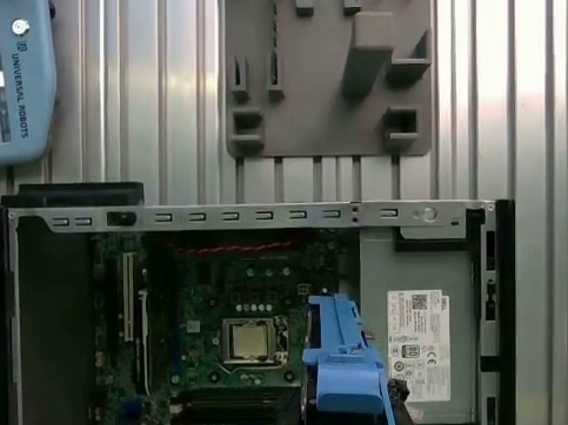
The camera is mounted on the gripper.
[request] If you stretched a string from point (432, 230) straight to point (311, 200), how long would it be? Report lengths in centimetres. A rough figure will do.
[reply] 19
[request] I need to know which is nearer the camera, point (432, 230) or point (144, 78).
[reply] point (432, 230)
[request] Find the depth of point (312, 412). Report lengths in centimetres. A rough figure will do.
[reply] 13
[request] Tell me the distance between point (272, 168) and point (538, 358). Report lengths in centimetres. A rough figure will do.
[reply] 34
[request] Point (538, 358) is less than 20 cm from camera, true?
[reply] nope
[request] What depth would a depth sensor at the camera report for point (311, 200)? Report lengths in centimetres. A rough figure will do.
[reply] 47
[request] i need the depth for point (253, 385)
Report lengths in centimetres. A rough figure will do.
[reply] 46
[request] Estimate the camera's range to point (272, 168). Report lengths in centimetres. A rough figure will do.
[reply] 48
